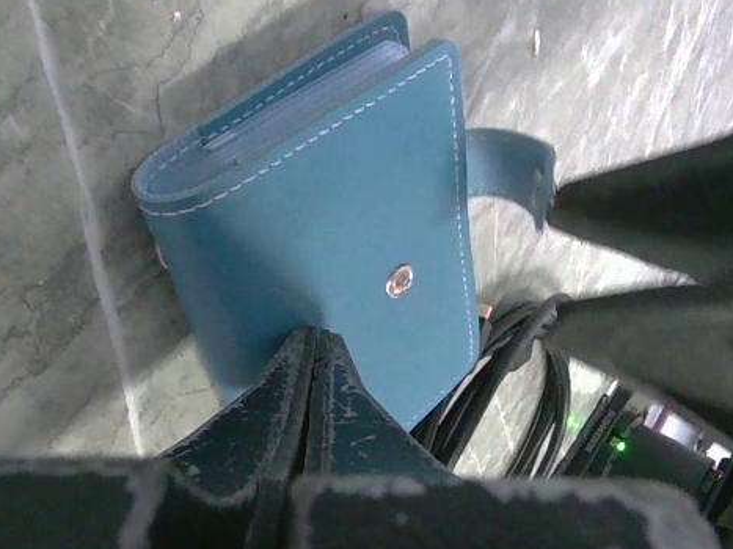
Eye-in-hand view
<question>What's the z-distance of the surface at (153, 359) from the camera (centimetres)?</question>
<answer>14 centimetres</answer>
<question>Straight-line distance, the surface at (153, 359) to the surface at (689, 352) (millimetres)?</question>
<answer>111 millimetres</answer>
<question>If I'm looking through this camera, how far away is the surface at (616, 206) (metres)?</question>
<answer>0.17 metres</answer>
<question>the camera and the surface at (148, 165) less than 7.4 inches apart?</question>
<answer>yes</answer>
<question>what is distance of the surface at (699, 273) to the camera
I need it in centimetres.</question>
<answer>18 centimetres</answer>
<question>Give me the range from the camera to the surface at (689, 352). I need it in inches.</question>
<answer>6 inches</answer>
